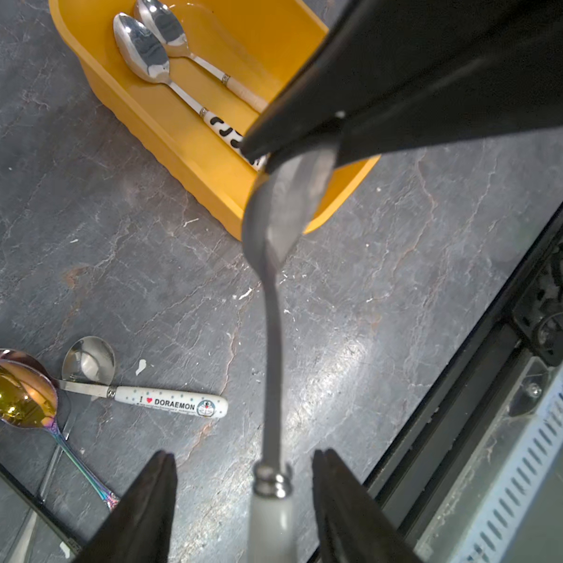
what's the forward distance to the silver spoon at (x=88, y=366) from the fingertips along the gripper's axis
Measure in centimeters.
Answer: 11.0 centimeters
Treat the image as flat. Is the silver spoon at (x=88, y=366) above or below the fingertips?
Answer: Above
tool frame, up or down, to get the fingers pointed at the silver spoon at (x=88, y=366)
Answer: Down
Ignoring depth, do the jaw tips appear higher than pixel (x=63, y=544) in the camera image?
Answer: Yes
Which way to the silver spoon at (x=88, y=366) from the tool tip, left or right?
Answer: Left
